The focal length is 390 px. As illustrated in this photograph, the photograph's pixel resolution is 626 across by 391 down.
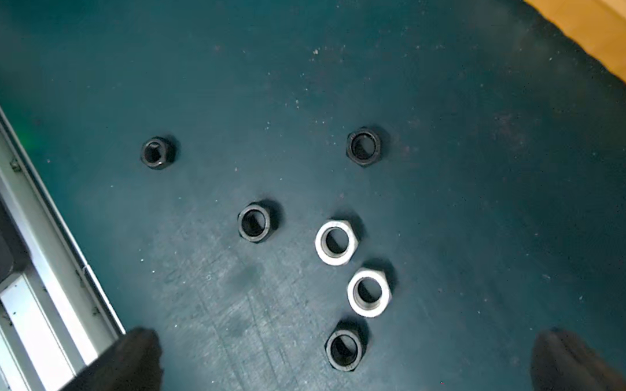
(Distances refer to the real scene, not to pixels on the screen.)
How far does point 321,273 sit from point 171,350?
0.10 metres

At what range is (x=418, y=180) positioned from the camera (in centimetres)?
23.4

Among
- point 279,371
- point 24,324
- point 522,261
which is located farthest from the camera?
point 24,324

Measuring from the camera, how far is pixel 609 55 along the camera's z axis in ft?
0.64

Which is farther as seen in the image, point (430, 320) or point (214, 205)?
point (214, 205)

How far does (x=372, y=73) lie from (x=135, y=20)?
0.17 metres

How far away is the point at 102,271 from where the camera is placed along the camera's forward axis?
0.27m

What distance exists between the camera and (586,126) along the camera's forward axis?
0.715 ft

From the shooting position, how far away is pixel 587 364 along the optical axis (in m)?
0.08

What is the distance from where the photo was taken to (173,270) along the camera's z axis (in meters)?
0.26

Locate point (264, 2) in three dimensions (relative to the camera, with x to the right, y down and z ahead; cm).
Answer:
(-3.3, -12.5, 25.7)

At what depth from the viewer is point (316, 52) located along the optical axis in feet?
0.82

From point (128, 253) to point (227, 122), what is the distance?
0.10m

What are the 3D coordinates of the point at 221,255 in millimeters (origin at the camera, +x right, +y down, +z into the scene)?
(-56, 33, 255)

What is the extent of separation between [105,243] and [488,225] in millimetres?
241

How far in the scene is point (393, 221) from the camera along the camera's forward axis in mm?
236

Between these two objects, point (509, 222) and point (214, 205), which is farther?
point (214, 205)

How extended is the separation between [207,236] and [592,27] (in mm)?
248

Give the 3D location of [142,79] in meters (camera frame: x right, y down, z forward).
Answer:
(-0.118, -0.077, 0.271)

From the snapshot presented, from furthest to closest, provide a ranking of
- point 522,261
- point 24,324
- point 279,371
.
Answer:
point 24,324 > point 279,371 > point 522,261

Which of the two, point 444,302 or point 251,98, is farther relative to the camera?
point 251,98

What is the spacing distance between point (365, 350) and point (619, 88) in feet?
0.68

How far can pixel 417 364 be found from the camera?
232 mm
